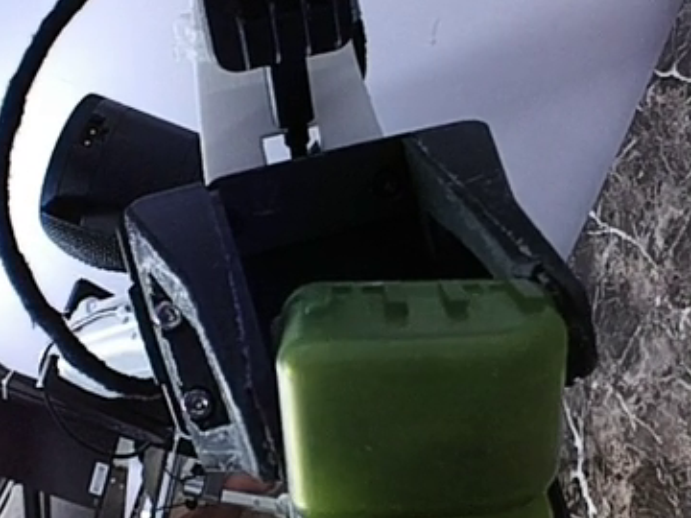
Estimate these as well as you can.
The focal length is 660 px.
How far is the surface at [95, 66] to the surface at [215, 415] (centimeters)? 59.7 cm.
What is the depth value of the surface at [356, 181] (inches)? 6.4 in.
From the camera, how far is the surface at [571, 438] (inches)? 22.0 in.
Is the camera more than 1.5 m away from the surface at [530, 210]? No.
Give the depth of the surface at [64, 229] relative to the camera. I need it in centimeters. 23.7 cm.
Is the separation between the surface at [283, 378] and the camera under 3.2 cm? No.
